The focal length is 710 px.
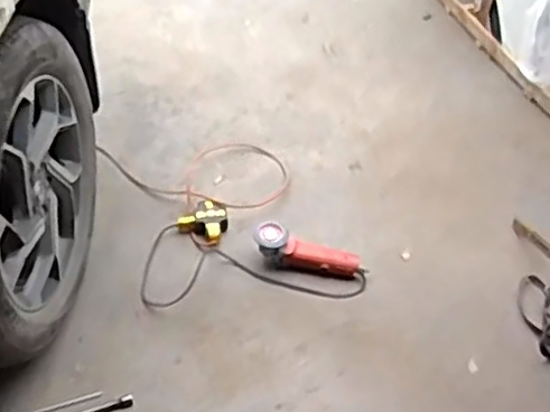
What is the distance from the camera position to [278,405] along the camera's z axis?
1624mm

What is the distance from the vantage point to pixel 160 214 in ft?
6.225

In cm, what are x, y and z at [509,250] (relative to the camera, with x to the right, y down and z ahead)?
(61.9, 11.7, 186.5)

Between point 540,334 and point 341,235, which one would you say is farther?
point 341,235

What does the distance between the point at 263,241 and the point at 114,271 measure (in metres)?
0.371

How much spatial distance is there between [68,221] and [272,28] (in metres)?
1.182

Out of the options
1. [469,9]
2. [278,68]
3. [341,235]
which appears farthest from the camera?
[469,9]

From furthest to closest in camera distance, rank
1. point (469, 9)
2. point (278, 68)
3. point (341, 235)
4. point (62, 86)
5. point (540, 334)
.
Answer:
point (469, 9) > point (278, 68) > point (341, 235) > point (540, 334) > point (62, 86)

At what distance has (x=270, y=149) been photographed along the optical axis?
6.892 ft

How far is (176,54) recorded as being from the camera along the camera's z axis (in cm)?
237.2

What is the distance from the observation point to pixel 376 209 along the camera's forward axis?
2.001 m

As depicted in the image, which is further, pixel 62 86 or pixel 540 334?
pixel 540 334

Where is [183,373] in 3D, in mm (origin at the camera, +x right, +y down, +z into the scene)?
(-205, 374, 1600)

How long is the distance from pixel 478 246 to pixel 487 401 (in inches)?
16.09

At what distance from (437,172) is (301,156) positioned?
0.400 m

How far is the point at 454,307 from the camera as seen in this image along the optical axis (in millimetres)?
1750

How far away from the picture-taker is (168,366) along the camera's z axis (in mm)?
1616

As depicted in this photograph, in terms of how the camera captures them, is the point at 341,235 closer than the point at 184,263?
No

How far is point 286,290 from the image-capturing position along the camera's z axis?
177.5 cm

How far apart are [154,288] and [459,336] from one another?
752 mm

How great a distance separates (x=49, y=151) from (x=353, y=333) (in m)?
0.817

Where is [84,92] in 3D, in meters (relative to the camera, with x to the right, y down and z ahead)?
(-0.445, -0.266, 1.685)

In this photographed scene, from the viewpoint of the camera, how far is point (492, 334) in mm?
1716
